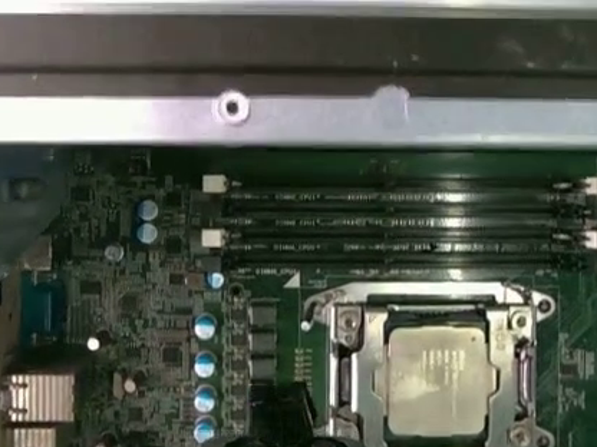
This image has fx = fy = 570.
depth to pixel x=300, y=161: 9.1 in.
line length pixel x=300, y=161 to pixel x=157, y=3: 3.8 in.
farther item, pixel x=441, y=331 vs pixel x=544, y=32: Pixel x=441, y=331.
